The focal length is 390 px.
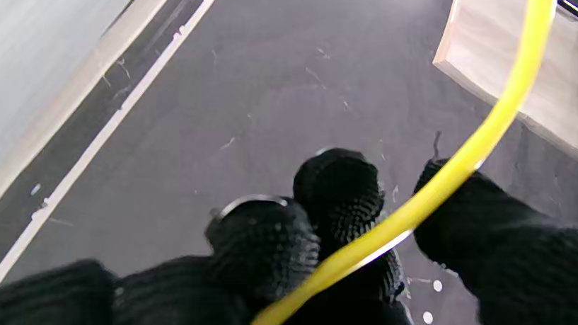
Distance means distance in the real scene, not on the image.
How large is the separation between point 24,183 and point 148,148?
163 millimetres

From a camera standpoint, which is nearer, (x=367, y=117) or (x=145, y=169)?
(x=145, y=169)

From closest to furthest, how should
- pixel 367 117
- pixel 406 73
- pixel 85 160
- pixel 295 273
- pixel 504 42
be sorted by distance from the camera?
pixel 295 273 → pixel 85 160 → pixel 367 117 → pixel 406 73 → pixel 504 42

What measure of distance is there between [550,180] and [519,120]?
5.96 inches

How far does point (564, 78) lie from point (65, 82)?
1.106 meters

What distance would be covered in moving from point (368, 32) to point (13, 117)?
0.634m

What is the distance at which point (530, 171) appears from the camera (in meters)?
0.810

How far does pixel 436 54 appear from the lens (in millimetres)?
847

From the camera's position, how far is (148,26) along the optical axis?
2.170ft

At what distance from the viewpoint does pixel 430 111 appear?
782mm

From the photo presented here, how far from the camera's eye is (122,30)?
633 millimetres

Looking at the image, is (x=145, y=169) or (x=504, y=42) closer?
(x=145, y=169)

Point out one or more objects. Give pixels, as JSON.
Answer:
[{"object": "cable", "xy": [429, 204]}]

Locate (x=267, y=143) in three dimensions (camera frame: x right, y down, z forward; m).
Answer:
(-0.036, -0.031, 0.655)

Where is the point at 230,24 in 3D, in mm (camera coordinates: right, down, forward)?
(-103, -248, 715)

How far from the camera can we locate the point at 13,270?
498 mm

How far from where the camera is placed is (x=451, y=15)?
91.8cm

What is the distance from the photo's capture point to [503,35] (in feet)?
3.120
